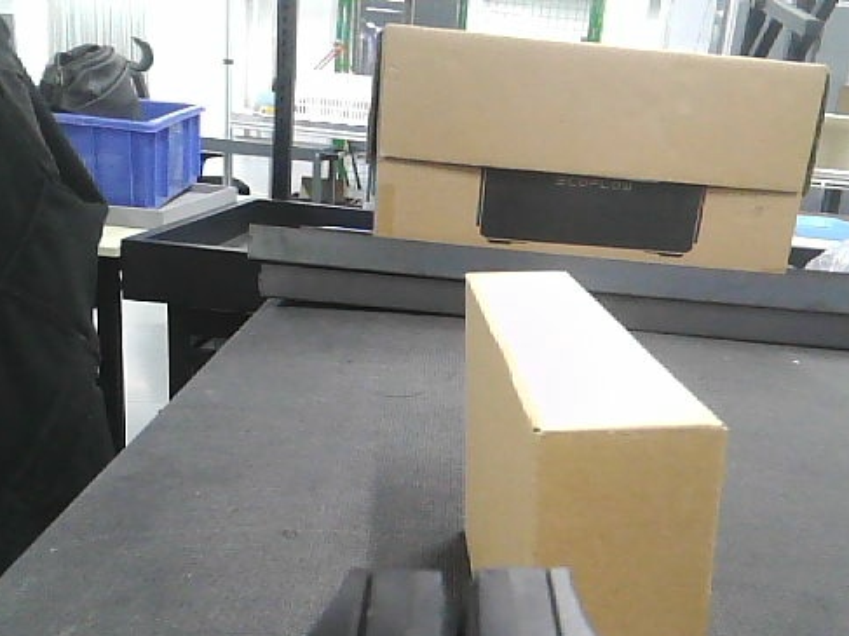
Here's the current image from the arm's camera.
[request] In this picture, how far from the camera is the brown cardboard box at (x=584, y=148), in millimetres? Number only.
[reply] 932
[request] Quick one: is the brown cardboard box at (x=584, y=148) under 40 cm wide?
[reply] Yes
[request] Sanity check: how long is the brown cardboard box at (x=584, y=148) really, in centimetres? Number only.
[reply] 46.9
